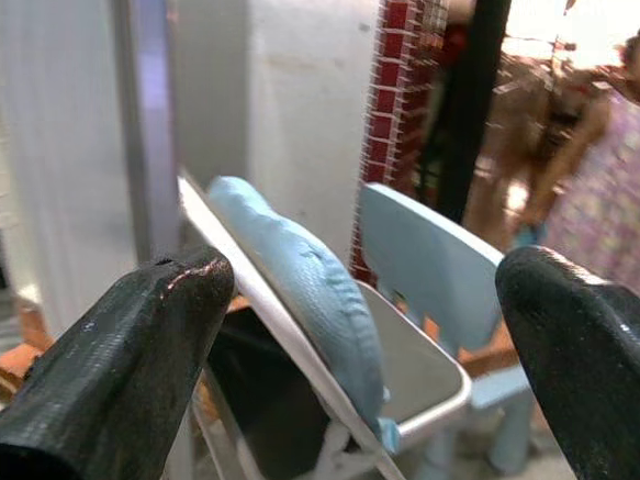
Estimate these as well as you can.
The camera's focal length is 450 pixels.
As far as I can tell, the point at (223, 229) is 42.5 centimetres from the camera.
The z-distance from the camera to the point at (291, 65) is 96.8 centimetres.
In this photo, of the point at (326, 299) and the point at (159, 445), the one closer to the camera is the point at (159, 445).
When the point at (547, 355) and the point at (358, 155) are compared by camera distance, the farther is the point at (358, 155).
The Euclidean distance from the point at (349, 129) to the point at (547, 355) measures 90.2 centimetres.
